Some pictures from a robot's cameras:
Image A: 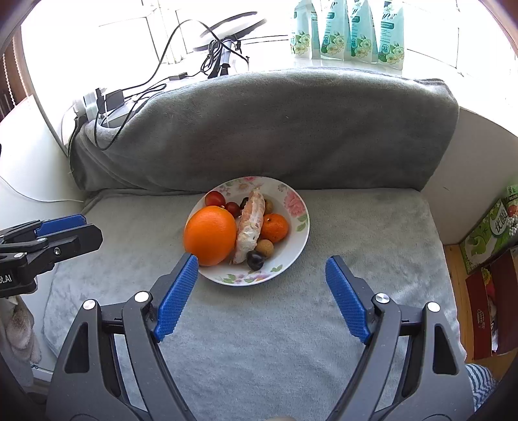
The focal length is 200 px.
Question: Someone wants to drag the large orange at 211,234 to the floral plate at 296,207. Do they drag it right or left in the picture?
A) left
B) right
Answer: B) right

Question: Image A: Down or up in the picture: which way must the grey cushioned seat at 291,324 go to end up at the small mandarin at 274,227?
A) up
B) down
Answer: A) up

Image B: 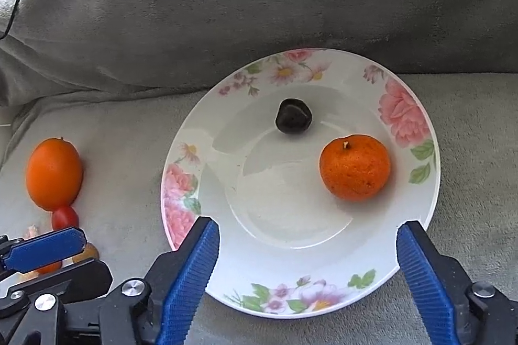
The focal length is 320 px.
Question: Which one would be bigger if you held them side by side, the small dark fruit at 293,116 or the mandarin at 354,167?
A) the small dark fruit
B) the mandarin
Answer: B) the mandarin

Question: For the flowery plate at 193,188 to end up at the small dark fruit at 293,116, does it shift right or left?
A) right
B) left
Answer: A) right

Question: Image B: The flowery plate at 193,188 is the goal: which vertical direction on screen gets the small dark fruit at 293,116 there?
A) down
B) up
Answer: A) down

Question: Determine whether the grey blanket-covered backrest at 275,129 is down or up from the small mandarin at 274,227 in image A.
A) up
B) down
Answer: A) up

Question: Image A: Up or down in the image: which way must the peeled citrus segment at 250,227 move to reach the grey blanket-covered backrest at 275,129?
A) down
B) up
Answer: B) up

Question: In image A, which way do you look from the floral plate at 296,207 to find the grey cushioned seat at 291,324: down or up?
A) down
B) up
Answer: A) down

